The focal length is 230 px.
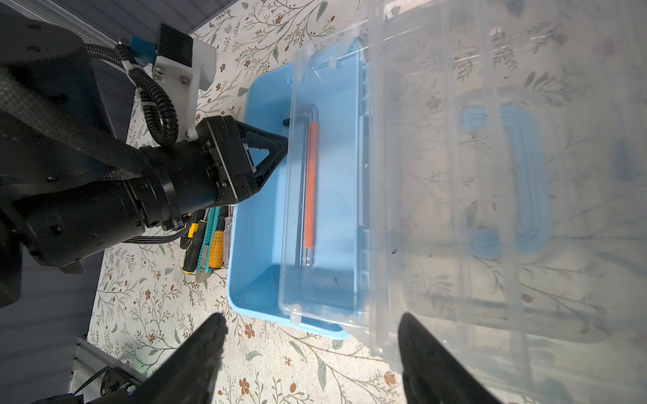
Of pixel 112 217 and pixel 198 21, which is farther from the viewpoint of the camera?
pixel 198 21

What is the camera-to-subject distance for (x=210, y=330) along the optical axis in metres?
0.083

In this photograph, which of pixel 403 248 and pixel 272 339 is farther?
pixel 272 339

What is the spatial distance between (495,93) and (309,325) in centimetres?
26.8

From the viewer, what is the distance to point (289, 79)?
0.934ft

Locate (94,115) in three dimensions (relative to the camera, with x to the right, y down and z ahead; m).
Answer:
(-0.113, -0.040, 0.117)

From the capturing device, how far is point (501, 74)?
0.220 meters

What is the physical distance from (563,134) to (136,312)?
27.06 inches

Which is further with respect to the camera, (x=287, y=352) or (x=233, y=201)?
(x=287, y=352)

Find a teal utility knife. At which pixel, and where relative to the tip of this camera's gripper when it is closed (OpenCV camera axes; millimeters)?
[209,244], offset (-166, 22, 273)

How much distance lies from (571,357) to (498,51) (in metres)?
0.253

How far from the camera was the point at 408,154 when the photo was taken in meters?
0.250

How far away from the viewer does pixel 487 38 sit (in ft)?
0.760

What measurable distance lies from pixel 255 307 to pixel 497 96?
31.0 centimetres

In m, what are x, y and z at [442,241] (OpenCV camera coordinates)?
(0.127, 0.040, 0.219)

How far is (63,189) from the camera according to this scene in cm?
12.6

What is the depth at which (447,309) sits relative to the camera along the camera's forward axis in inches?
8.18

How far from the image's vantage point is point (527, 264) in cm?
18.6
